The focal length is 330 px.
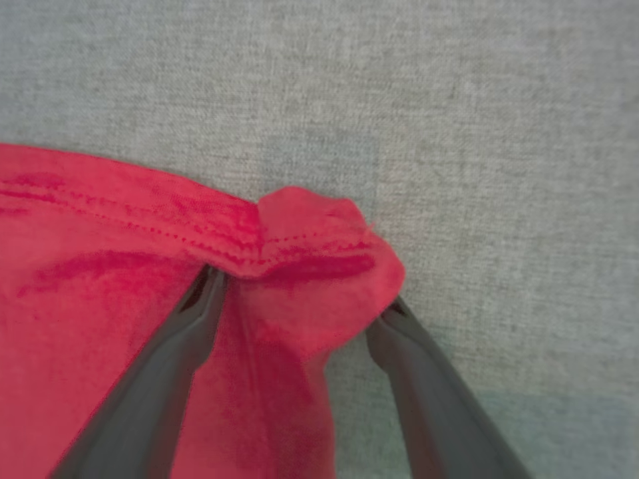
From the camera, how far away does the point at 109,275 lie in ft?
0.336

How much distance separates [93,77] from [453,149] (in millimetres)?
127

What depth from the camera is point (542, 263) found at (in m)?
0.110

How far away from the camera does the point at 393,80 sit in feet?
0.347

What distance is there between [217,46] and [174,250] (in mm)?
70

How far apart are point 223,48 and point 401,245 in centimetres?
8.9

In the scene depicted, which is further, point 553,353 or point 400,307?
point 553,353

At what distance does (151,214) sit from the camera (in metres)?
0.105

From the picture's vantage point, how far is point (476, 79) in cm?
10.5

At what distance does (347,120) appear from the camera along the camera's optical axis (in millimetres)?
107

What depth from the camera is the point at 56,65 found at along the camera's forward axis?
0.350ft

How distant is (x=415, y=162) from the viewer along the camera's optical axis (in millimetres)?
108

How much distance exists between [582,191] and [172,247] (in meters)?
0.128

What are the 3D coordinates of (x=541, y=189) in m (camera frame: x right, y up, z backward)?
(0.068, 0.015, -0.108)

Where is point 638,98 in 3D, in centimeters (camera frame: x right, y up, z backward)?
(9.5, 4.2, -10.5)

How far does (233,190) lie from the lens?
109 mm

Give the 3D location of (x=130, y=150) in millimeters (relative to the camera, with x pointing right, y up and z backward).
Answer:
(-67, 32, -109)

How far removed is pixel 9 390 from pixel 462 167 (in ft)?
0.560

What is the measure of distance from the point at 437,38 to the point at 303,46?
41mm
